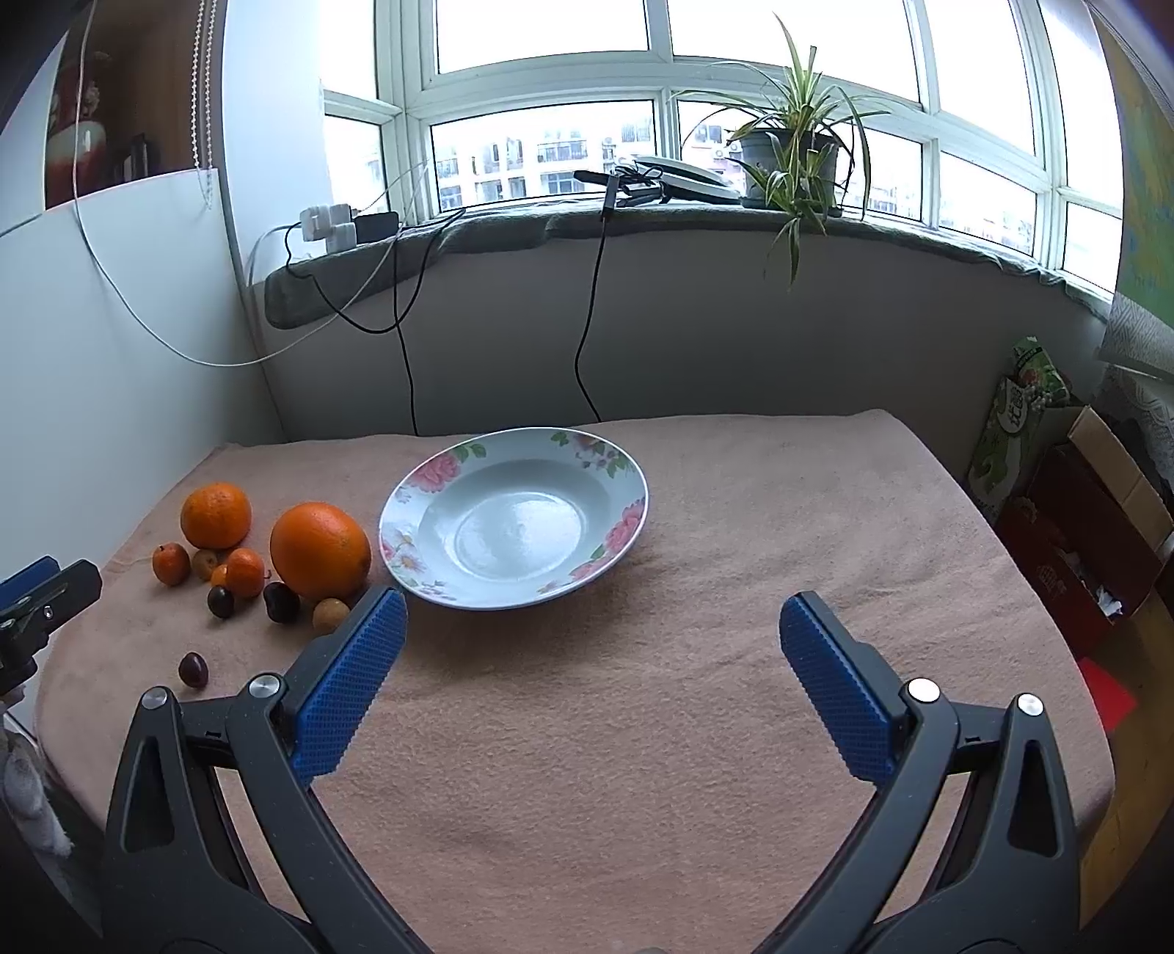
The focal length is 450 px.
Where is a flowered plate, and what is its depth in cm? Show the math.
Location: (511, 518)
Opposite edges: (380, 548), (646, 488)
Apparent span = sqrt((646 - 380)^2 + (548 - 488)^2) = 273 px
Physical span ≈ 17.4 cm
Distance = focal length * physical span / apparent span = 450 * 17.4 / 273 = 28.7 cm
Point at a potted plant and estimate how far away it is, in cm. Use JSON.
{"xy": [792, 144], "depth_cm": 33.6}
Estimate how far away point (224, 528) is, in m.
0.284
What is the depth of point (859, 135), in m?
0.361
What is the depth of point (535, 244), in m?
0.461
